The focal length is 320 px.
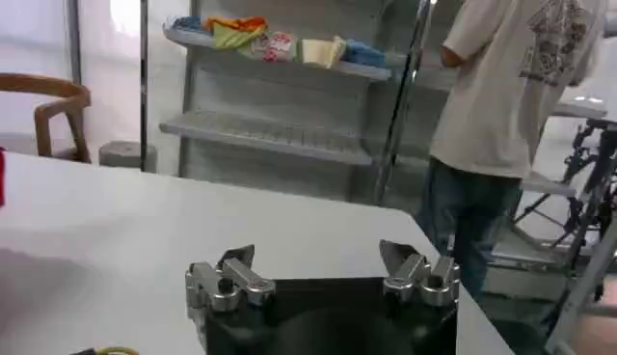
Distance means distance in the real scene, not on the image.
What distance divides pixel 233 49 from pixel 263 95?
41.4 cm

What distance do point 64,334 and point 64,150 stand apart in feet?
5.146

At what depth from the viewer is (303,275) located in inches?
16.79

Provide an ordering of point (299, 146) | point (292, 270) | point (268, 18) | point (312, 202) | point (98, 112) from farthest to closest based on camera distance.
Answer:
point (98, 112), point (268, 18), point (299, 146), point (312, 202), point (292, 270)

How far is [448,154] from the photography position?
96.0 centimetres

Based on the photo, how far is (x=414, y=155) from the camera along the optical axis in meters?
1.351

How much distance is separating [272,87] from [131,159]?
2.573 ft

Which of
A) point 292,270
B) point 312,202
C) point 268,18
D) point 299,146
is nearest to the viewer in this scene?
point 292,270

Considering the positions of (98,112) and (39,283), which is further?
(98,112)

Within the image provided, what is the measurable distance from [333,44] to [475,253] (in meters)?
0.913

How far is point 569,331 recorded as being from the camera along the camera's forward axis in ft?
4.554

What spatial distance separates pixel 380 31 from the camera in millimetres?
1541

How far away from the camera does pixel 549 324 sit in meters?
1.517

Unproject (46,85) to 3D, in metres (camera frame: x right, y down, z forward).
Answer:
(-1.356, -0.500, 1.611)

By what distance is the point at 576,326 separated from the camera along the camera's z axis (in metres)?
1.407

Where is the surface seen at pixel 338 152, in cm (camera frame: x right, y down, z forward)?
(11.2, -13.0, 136.0)

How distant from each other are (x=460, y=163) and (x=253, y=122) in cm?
100.1

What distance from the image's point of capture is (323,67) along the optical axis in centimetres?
123.7

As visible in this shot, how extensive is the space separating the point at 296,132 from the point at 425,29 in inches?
28.05

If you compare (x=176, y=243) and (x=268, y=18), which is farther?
(x=268, y=18)

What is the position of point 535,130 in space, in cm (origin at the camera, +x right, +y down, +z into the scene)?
(66.0, -15.6, 93.4)

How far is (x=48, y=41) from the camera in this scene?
1.731m

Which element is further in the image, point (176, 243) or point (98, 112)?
point (98, 112)
